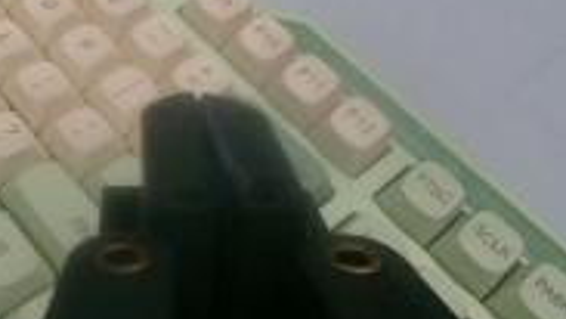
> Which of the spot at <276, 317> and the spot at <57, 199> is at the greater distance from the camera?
the spot at <57, 199>
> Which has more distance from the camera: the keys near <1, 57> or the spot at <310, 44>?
the spot at <310, 44>
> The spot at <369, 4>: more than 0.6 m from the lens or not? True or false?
false
